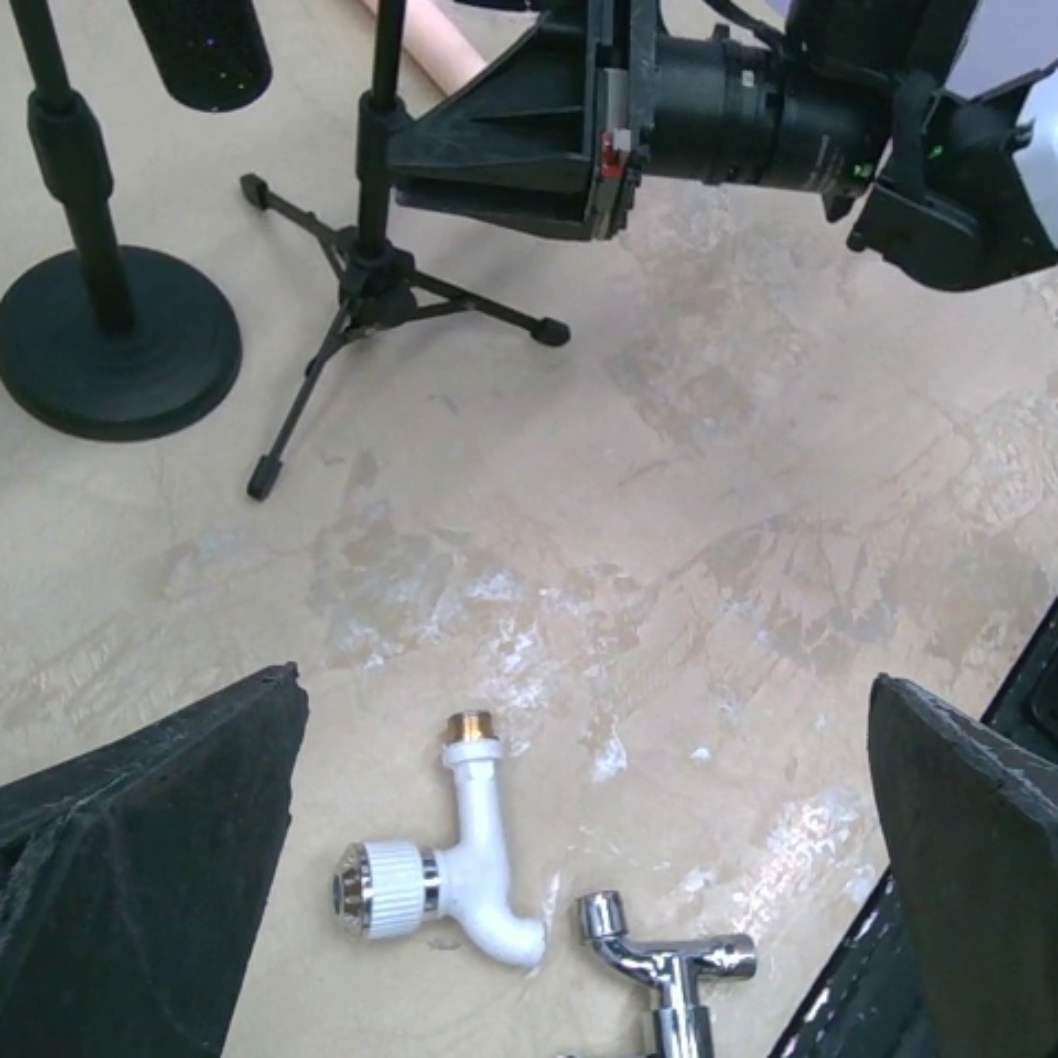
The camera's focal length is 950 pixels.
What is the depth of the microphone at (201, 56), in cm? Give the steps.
Physical size ≈ 3.7 cm
Opposite edges: (153, 56), (267, 56)
Size in the image = 267 - 153 = 114 px
Distance from the camera = focal length × physical size / size in the image = 950 × 3.7 / 114 = 30.8 cm
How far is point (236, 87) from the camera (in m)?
0.33
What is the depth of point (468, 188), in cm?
39.6
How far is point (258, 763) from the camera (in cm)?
12.6
